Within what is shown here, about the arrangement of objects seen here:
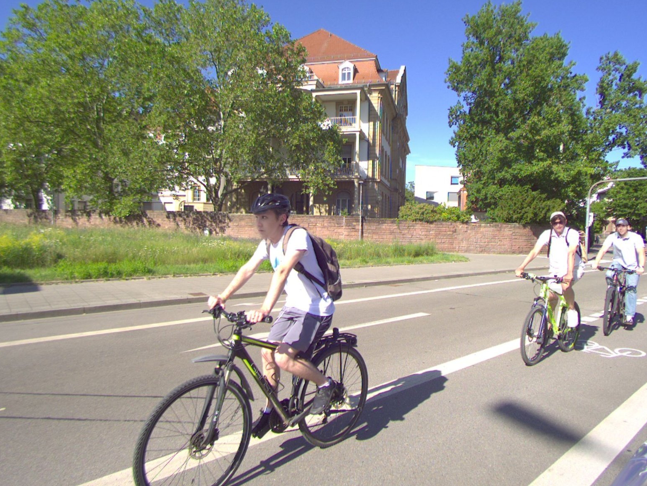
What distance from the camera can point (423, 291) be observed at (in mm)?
11414

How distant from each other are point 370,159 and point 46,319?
37.2 m

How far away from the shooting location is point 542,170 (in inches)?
1198

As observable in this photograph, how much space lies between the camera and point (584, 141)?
34.3m

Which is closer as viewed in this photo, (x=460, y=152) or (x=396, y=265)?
(x=396, y=265)

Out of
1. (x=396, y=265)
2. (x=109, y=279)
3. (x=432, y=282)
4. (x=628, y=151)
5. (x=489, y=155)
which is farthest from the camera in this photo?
(x=489, y=155)

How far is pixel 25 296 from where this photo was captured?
27.0 ft

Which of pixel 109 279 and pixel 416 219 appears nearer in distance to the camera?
pixel 109 279

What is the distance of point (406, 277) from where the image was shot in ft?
45.6

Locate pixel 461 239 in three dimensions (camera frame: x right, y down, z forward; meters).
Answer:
(10.07, -0.25, 30.27)

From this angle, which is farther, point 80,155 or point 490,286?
point 80,155

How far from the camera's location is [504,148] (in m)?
33.0

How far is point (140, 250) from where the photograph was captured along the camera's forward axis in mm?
13445

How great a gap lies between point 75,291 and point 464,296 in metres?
9.00

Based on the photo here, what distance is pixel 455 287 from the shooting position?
12306mm

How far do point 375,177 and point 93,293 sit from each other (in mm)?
35107

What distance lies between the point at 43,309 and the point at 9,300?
1.12 m

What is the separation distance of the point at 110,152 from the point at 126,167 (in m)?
9.06

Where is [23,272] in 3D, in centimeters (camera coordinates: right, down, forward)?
(-720, 68, 1003)

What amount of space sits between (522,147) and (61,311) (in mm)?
33691

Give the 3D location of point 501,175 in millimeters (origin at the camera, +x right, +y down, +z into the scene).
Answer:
(14262, -5190, 33250)

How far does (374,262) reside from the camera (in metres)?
17.4

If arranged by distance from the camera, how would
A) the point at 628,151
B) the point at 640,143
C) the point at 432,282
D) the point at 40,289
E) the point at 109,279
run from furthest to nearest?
the point at 628,151, the point at 640,143, the point at 432,282, the point at 109,279, the point at 40,289
